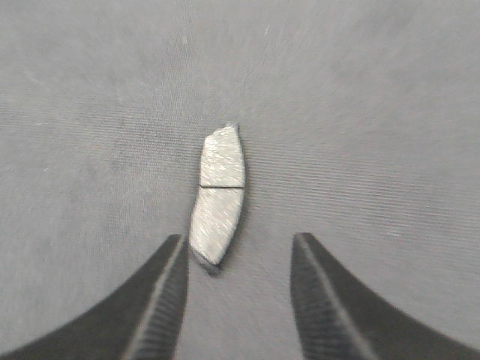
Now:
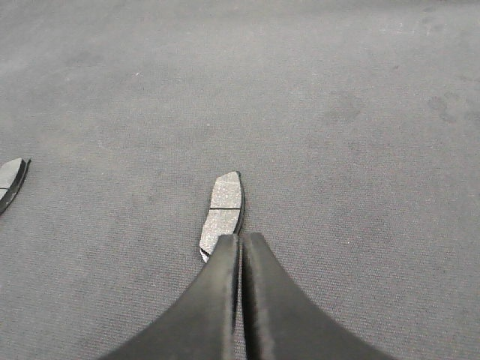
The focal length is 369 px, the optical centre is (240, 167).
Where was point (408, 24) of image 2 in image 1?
out of view
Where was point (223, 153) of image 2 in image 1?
[210, 90]
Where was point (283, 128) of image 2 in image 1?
[295, 48]
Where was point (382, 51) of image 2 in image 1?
out of view
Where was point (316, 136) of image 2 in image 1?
[344, 61]
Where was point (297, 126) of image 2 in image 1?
[316, 44]
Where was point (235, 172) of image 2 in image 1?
[232, 128]
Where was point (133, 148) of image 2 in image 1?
[78, 80]
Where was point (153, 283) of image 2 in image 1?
hidden
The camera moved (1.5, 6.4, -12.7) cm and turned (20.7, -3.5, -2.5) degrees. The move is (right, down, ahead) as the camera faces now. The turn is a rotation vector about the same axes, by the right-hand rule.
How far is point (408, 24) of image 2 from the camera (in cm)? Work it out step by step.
Same point in image 1: out of view, so can't triangulate
Estimated depth: about 54.0 cm
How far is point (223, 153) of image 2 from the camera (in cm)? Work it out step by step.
Same point in image 1: (210, 90)
Lens distortion: small
With the camera's turn undone = (210, 90) rotated by (-20.7, 3.5, 2.5) degrees = (233, 224)
Disparity in y = 224 - 153 = 71 px
Pixels from centre = 224 - 167 = 57 px
Depth = (focal length * move down - pixels from centre * move ahead) / disparity = (369 * 6.4 - 57 * (-12.7)) / 71 = (2361.6 - (-723.9)) / 71 = 3085.5 / 71 = 43.5 cm
